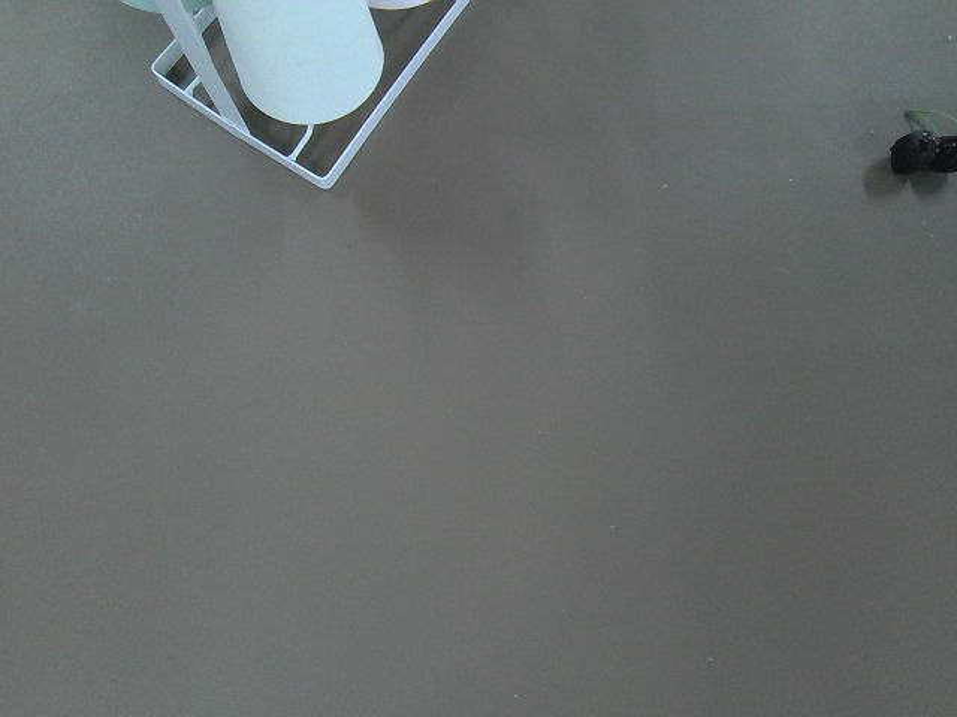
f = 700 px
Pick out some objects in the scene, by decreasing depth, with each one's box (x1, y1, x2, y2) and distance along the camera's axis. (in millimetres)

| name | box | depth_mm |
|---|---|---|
| white cup rack | [151, 0, 470, 190] | 449 |
| white cup | [214, 0, 384, 124] | 323 |

